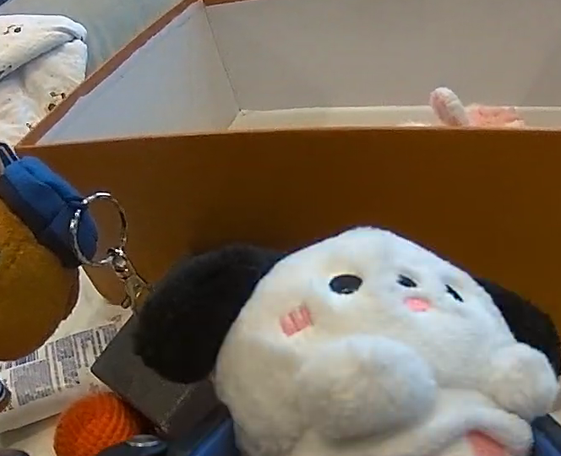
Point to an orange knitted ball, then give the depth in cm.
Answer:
(96, 428), 27.4 cm

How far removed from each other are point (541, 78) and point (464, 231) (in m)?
0.210

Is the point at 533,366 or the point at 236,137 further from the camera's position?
the point at 236,137

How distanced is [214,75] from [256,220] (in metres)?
0.237

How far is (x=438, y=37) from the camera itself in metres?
0.396

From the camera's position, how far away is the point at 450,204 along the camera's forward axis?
225mm

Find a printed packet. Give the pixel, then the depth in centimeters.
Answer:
[58, 365], 34.0 centimeters

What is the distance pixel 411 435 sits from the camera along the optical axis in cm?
9.8

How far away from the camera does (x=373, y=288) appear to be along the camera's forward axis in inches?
4.57

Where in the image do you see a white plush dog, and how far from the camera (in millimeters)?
(388, 365), 100 millimeters

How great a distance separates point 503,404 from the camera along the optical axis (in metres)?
0.104

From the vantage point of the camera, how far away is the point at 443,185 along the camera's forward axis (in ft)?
0.724

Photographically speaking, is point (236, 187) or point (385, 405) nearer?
point (385, 405)

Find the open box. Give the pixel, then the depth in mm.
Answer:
(362, 187), 235 mm

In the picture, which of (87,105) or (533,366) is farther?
(87,105)

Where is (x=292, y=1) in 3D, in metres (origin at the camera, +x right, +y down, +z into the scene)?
(0.004, -0.158, 0.422)

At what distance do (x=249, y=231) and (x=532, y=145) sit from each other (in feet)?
0.419

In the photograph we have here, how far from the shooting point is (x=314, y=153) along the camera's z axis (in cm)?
23.4

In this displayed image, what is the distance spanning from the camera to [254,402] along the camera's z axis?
11.0cm

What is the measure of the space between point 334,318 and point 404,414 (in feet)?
0.074

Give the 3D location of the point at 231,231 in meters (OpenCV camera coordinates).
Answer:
(-0.022, 0.002, 0.280)
